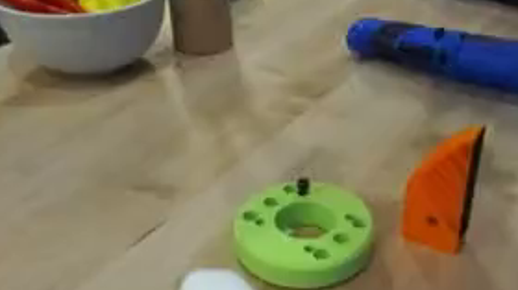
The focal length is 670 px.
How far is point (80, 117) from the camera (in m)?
0.554
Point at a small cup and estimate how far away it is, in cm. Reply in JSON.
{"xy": [200, 12], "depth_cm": 63.2}
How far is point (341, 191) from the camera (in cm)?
45.0
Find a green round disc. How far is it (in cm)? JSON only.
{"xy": [302, 233], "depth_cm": 43.9}
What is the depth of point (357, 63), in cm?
65.7
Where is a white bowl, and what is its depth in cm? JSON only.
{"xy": [80, 43], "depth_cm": 56.2}
